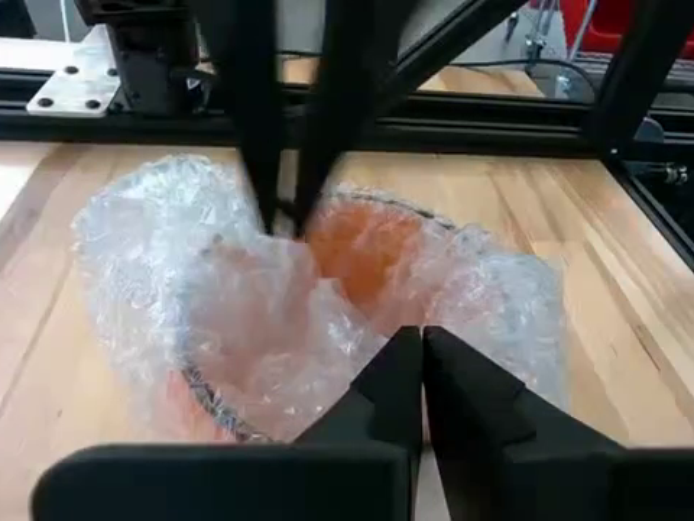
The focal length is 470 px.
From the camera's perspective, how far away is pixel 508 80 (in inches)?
19.19

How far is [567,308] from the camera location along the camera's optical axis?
26.6cm

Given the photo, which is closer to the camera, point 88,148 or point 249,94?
point 249,94

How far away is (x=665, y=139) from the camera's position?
0.387 meters

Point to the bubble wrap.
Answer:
(389, 326)

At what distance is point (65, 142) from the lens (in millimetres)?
350

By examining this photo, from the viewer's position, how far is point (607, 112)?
36.2 centimetres

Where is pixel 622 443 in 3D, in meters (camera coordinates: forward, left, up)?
(0.207, -0.128, -0.085)

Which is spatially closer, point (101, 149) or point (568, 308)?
point (568, 308)

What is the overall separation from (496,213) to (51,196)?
293 millimetres

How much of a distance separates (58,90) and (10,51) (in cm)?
12.6

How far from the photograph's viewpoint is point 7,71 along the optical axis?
1.241 ft

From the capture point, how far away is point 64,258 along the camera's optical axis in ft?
0.887

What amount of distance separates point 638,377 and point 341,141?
0.755 feet

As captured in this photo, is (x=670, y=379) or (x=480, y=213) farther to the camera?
(x=480, y=213)

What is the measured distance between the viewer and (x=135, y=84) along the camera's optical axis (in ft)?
1.095

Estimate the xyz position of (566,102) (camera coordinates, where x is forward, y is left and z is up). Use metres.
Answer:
(0.403, -0.194, 0.141)

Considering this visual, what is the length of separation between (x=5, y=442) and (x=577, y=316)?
0.282 metres
